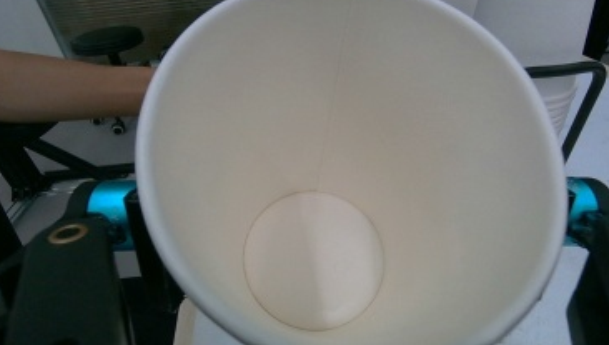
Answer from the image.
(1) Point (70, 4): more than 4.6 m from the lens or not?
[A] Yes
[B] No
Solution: [B]
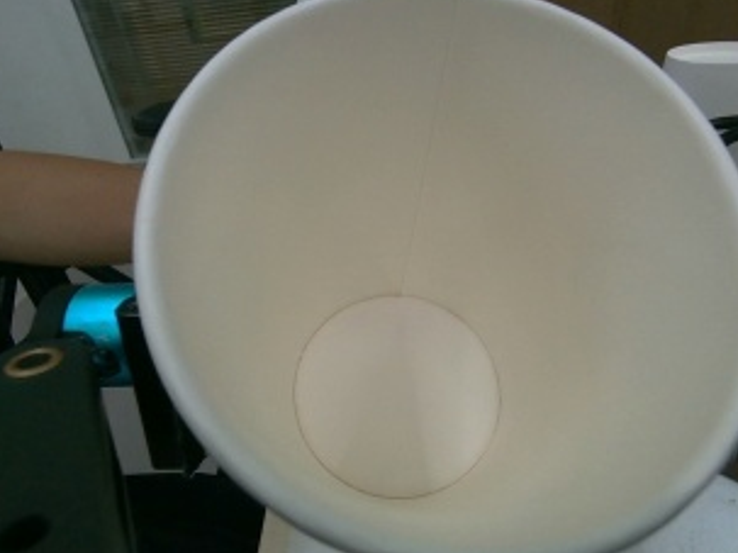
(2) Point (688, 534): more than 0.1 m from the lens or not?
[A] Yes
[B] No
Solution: [A]
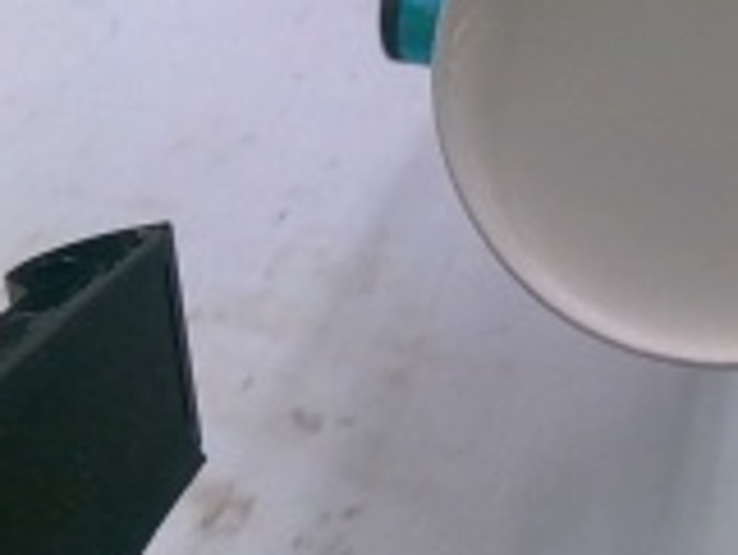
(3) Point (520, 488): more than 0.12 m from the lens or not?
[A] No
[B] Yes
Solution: [B]
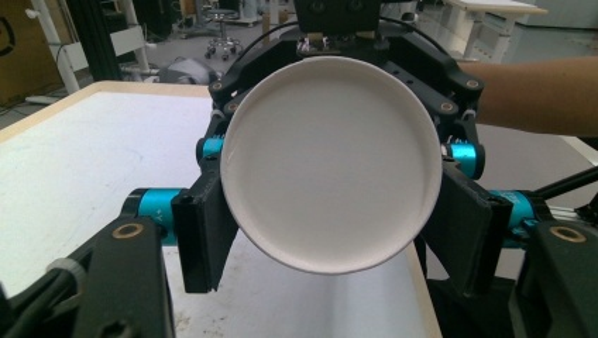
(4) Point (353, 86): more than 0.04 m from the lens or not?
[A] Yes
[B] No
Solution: [A]
